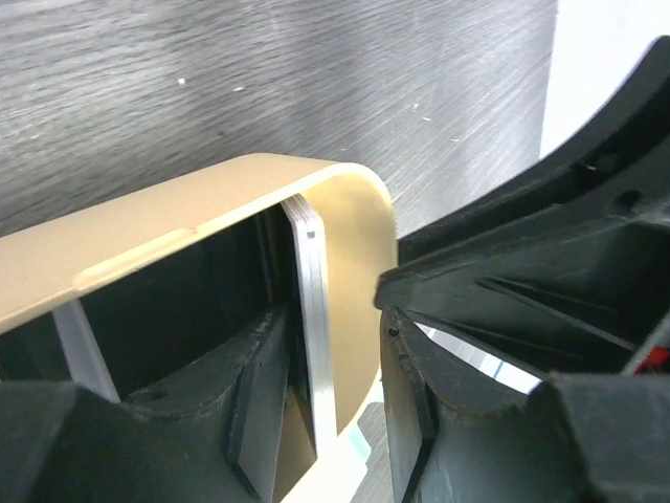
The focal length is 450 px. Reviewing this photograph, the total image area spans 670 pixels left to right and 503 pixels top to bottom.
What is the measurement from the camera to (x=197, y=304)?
6.17 inches

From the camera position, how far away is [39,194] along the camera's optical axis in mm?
106

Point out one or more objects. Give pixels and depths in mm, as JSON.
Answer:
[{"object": "grey card", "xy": [315, 304], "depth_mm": 141}]

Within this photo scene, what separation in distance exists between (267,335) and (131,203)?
0.046m

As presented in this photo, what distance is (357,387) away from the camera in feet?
0.580

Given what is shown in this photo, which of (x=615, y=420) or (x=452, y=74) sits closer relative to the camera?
(x=615, y=420)

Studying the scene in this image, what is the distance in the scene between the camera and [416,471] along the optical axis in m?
0.075

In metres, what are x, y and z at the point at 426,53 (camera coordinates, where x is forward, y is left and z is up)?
(0.241, -0.049, 0.106)

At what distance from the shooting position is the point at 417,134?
0.254 meters

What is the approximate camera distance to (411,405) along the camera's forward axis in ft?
0.253

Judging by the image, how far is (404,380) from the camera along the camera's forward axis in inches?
3.33

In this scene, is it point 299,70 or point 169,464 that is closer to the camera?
point 169,464

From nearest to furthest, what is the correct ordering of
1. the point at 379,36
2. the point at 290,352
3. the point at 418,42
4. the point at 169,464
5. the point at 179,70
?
the point at 169,464 → the point at 179,70 → the point at 290,352 → the point at 379,36 → the point at 418,42

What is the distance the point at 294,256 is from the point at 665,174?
0.101 metres

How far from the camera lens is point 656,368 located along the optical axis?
0.439 ft

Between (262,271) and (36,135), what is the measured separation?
87 mm

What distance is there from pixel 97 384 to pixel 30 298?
0.192ft

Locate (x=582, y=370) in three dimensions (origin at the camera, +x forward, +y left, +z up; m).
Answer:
(0.144, -0.080, -0.039)
